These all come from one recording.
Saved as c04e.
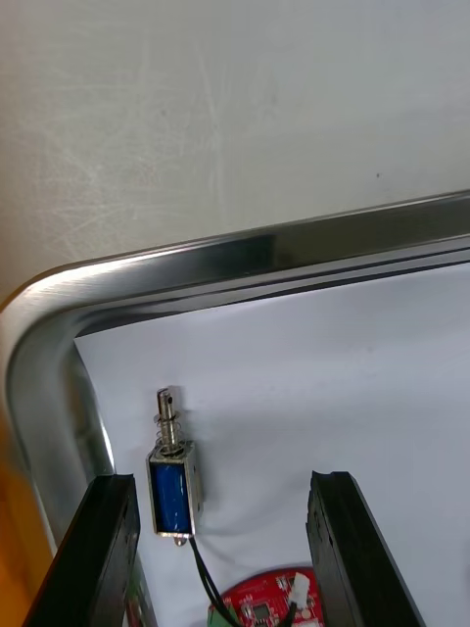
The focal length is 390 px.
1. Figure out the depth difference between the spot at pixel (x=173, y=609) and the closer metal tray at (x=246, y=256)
2.2 inches
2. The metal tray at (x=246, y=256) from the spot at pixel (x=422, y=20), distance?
3.7 inches
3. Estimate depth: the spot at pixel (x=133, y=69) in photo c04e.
4.8 inches
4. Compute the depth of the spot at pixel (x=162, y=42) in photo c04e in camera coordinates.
4.7 inches
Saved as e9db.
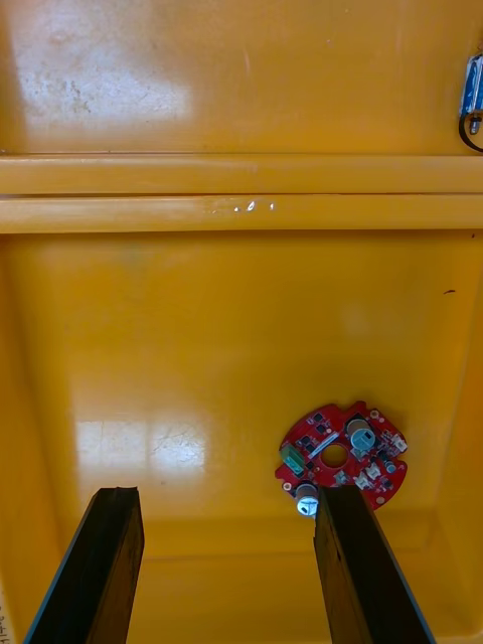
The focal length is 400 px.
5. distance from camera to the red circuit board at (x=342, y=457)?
11.3 inches
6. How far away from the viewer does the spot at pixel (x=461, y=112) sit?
8.7 inches
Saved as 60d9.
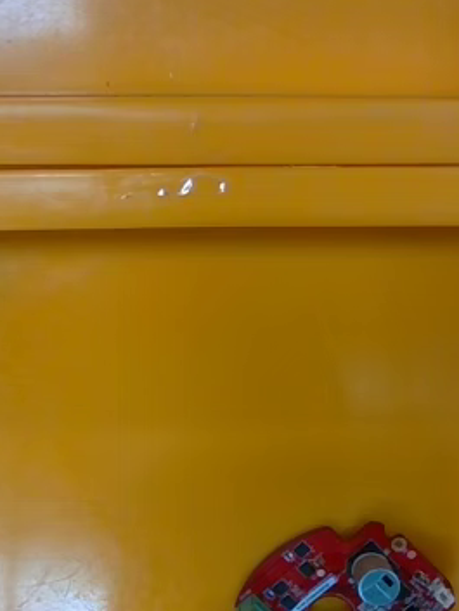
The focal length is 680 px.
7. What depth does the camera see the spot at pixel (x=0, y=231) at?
6.9 inches
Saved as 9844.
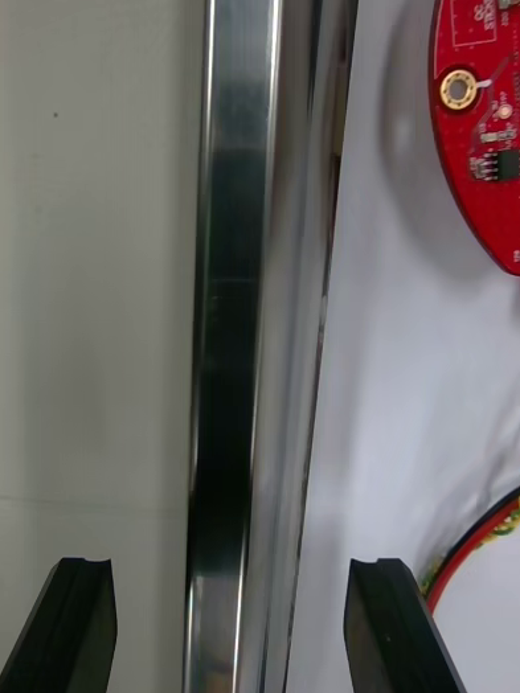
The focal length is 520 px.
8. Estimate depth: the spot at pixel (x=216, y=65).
2.7 inches
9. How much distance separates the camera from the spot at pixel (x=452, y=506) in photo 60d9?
11.2 inches
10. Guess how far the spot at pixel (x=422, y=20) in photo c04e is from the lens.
4.6 inches
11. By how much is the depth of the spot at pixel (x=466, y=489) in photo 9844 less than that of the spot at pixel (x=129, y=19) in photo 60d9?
4.1 inches
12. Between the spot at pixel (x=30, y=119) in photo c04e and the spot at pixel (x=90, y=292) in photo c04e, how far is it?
2.6 inches
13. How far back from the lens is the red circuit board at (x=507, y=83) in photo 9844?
3.3 inches
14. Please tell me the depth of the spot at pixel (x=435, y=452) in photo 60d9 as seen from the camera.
10.9 inches
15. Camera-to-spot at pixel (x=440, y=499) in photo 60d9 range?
11.1 inches
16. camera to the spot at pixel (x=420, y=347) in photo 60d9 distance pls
10.4 inches
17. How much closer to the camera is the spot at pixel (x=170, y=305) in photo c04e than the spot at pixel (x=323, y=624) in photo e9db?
6.1 inches
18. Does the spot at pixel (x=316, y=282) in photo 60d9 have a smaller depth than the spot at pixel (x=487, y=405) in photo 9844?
No
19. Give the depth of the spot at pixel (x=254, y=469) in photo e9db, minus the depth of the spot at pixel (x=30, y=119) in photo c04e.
6.7 inches
